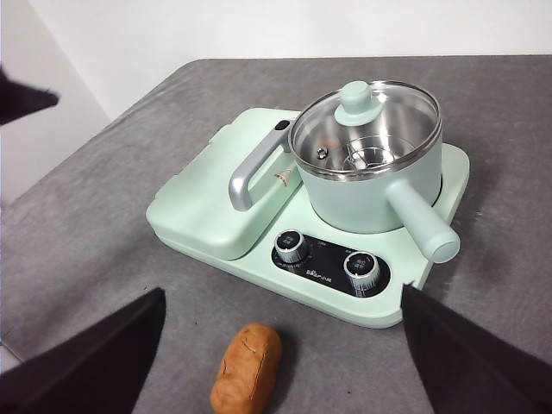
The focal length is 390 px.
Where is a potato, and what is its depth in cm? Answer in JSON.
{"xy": [247, 366], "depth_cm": 36.6}
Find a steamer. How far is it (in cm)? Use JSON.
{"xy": [372, 176], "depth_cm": 36.3}
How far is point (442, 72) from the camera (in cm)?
69.5
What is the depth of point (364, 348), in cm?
39.4
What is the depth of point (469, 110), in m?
0.600
